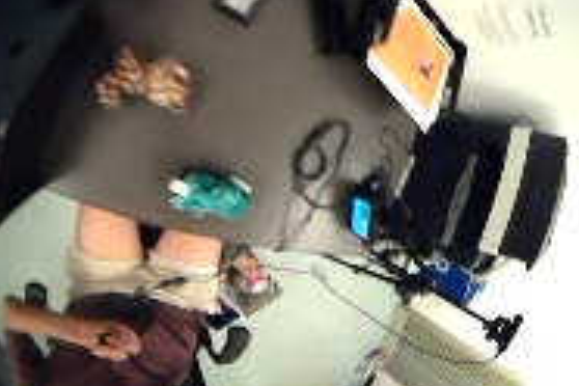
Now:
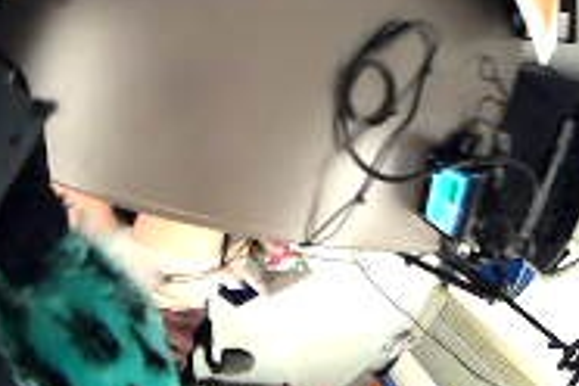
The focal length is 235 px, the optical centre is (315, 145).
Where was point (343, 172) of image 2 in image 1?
[297, 206]
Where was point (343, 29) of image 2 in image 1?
[296, 130]
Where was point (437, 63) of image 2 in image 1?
[351, 139]
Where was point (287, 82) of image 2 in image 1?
[268, 160]
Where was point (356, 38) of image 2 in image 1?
[303, 134]
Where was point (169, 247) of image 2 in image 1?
[187, 260]
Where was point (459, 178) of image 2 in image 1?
[366, 206]
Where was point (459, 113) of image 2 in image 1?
[370, 164]
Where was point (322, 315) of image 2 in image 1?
[294, 339]
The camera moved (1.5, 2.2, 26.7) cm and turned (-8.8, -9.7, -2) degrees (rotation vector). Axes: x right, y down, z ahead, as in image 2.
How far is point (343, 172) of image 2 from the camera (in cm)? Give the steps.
Same point in image 1: (297, 206)
Lens distortion: small
With the camera's turn undone = (297, 206) rotated by (8.8, 9.7, 2) degrees = (335, 169)
Disparity in x = 335 - 343 = -8 px, too small to triangulate
Depth by eye ≈ 31.5 cm
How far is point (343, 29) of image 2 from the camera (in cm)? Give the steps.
Same point in image 1: (296, 130)
Lens distortion: too large to triangulate
Depth by eye ≈ 26.2 cm
